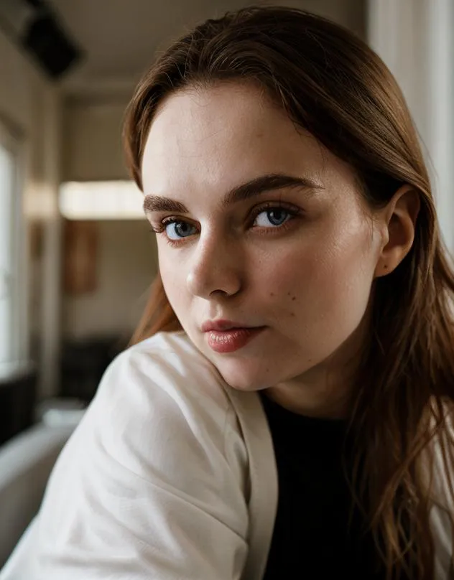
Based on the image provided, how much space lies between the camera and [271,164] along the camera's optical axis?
0.56 m

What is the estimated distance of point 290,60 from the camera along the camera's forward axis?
591mm

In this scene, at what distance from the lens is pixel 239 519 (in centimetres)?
64

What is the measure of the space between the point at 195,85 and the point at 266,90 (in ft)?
0.30

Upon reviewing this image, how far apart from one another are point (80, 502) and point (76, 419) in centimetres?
172

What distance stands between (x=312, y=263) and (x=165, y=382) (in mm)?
230

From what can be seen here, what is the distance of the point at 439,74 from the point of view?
1296mm

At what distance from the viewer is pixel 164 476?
589mm

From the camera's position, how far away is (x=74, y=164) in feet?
14.2

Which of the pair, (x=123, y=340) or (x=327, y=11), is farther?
(x=123, y=340)

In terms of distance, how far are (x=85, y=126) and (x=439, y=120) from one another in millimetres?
3601

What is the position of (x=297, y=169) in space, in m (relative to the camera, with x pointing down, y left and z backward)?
(-0.13, -0.07, -0.57)

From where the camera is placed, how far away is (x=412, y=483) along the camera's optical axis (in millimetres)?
747

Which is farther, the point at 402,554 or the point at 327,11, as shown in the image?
the point at 327,11

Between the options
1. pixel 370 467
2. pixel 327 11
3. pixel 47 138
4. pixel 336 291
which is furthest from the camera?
pixel 47 138

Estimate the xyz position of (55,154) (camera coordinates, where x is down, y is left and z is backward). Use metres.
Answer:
(-1.04, 1.31, -4.14)

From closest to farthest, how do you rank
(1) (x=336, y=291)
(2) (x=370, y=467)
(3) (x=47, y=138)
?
(1) (x=336, y=291) < (2) (x=370, y=467) < (3) (x=47, y=138)

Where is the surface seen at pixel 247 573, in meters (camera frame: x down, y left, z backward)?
(0.36, -0.03, -0.68)

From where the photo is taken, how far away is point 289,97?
1.87 feet

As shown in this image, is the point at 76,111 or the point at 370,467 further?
the point at 76,111

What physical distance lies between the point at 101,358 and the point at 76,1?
2277 millimetres

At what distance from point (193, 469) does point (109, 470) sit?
93 mm

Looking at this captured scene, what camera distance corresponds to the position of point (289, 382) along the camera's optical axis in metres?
0.75
